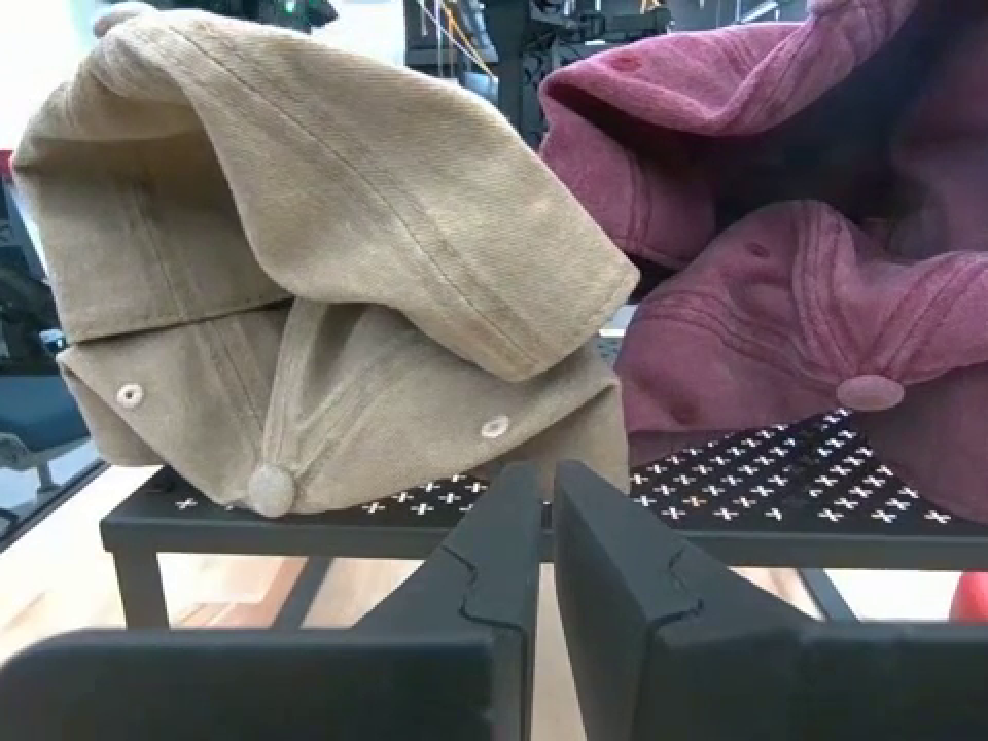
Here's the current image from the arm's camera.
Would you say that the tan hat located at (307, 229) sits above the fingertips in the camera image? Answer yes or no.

yes

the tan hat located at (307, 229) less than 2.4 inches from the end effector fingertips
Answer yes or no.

no

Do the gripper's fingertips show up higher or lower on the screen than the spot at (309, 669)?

higher

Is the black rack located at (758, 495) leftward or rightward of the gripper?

right

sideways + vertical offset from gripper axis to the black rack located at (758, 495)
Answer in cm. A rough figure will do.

right 9 centimeters, down 7 centimeters

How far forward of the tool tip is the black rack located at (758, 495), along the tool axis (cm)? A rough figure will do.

about 12 centimeters

